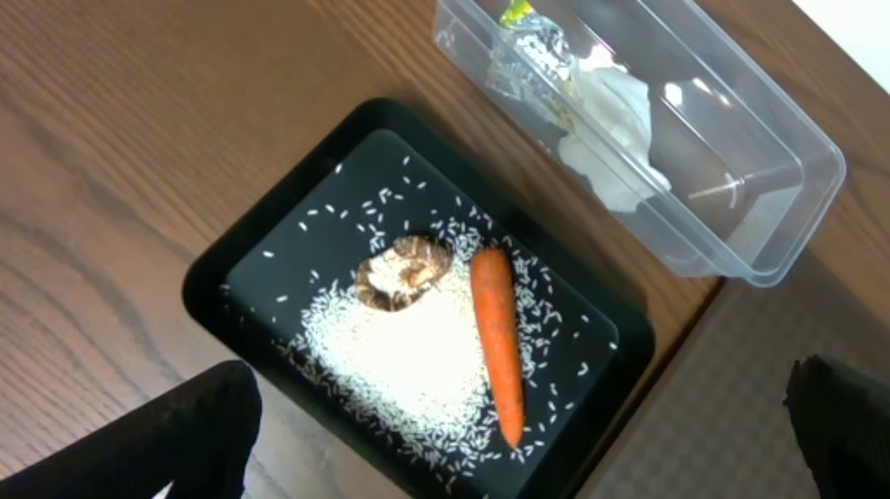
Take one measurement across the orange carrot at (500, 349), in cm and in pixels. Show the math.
True span ~ 13.6 cm
Edge pixels: (486, 248), (514, 445)
Span in pixels = sqrt((514 - 486)**2 + (445 - 248)**2) = 199 px
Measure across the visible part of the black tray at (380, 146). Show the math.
True span ~ 29.1 cm
Edge pixels: (273, 190), (592, 459)
Span in pixels = sqrt((592 - 273)**2 + (459 - 190)**2) = 417 px
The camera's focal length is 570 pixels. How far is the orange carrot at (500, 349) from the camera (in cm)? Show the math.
Distance = focal length * true span / span in pixels = 570 * 13.6 / 199 = 39.0 cm
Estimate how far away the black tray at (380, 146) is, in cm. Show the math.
Distance = focal length * true span / span in pixels = 570 * 29.1 / 417 = 39.8 cm
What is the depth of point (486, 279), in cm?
38.9
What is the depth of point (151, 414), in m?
0.070
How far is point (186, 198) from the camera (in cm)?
37.5
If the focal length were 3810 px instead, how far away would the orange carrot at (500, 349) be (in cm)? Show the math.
Distance = focal length * true span / span in pixels = 3810 * 13.6 / 199 = 260.4 cm
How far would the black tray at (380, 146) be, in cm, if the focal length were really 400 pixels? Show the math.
Distance = focal length * true span / span in pixels = 400 * 29.1 / 417 = 27.9 cm
